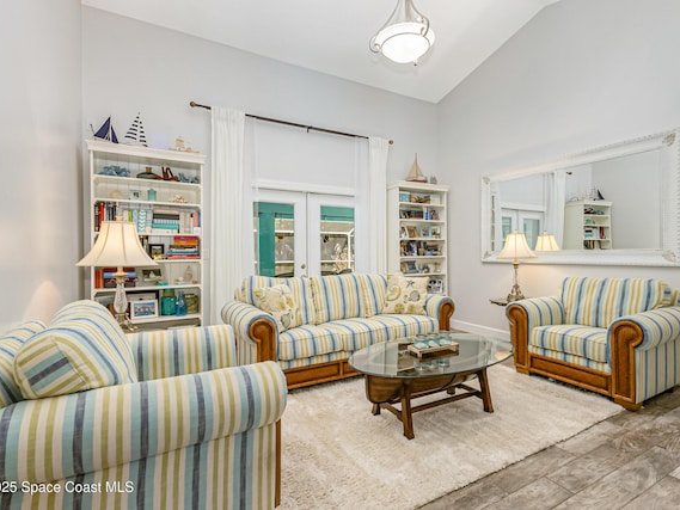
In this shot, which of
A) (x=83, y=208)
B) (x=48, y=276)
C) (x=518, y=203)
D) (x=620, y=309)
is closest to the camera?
(x=48, y=276)

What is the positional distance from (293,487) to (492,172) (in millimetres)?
4256

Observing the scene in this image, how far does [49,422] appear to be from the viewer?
1.14 metres

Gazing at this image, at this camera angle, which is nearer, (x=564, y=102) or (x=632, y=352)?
(x=632, y=352)

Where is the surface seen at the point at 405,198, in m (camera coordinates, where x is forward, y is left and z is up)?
(5.28, -0.93, 0.79)

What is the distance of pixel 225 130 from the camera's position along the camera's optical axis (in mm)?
4270

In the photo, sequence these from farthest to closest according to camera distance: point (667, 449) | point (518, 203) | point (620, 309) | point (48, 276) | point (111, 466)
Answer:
point (518, 203), point (620, 309), point (48, 276), point (667, 449), point (111, 466)

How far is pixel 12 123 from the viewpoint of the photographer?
1.82 metres

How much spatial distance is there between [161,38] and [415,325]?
3.92m

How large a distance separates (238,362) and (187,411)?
2056 mm

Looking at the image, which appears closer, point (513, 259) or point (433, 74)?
point (513, 259)

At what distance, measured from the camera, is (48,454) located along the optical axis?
3.70 ft

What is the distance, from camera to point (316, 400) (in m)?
2.92

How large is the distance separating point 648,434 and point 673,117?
263cm

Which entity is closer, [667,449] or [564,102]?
[667,449]

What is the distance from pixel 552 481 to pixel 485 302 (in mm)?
3276

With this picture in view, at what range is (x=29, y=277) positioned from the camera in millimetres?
2083

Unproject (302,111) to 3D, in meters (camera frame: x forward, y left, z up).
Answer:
(4.78, 0.46, 1.80)

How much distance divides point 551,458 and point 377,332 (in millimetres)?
1631

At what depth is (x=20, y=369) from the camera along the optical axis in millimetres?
1193

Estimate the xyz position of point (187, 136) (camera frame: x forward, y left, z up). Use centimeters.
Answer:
(417, 164, 128)

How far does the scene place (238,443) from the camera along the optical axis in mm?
1409

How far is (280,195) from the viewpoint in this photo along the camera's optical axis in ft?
15.3
